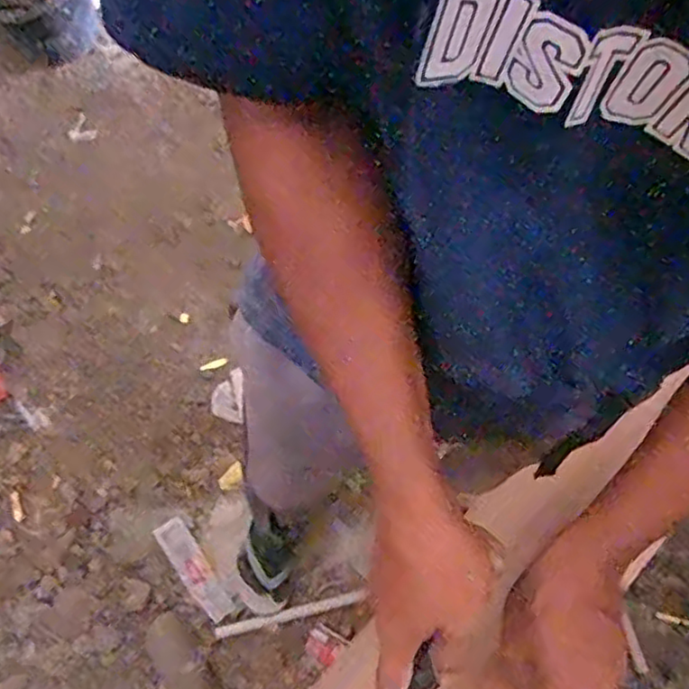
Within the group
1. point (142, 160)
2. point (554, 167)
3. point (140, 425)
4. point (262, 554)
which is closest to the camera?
point (554, 167)

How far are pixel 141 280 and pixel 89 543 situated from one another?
52.9cm

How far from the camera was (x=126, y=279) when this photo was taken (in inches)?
54.69

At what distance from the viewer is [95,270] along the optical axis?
137.8 cm

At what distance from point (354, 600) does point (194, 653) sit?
0.295 m

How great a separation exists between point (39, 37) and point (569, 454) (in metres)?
1.485

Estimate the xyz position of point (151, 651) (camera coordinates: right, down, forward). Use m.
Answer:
(-0.338, 0.537, 1.159)

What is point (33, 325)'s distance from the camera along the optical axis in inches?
51.85

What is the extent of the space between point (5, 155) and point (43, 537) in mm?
812

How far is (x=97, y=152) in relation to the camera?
1.395m

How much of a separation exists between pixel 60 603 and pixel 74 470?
0.771ft

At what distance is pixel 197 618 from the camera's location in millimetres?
1184

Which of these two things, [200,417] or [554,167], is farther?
[200,417]

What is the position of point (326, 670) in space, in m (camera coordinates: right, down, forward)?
(-0.031, 0.548, 1.114)

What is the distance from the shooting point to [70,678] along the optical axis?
1122 millimetres

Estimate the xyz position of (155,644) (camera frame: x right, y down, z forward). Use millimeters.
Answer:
(-332, 526, 1163)

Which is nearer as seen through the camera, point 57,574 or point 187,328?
point 57,574

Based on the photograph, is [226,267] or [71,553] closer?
[71,553]

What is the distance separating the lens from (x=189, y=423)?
129.5 cm

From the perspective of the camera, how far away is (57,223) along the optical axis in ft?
4.546

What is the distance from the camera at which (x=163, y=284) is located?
1.389 metres

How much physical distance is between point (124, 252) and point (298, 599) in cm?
78.8

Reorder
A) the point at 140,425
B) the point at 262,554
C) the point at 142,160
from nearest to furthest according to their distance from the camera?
the point at 262,554 < the point at 140,425 < the point at 142,160
